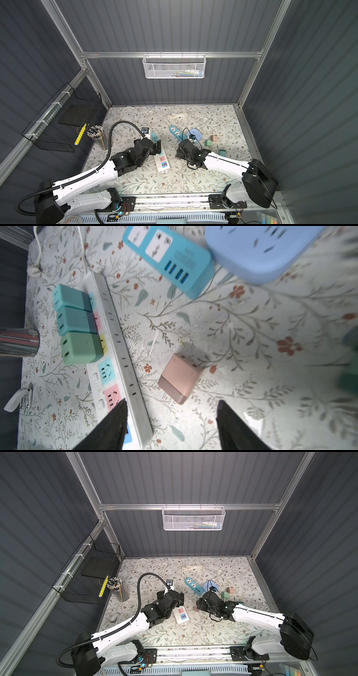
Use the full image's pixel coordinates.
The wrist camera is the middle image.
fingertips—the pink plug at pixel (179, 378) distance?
0.059 m
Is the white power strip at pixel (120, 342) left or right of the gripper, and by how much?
0.088 m left
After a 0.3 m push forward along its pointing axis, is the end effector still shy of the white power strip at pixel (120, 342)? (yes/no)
no
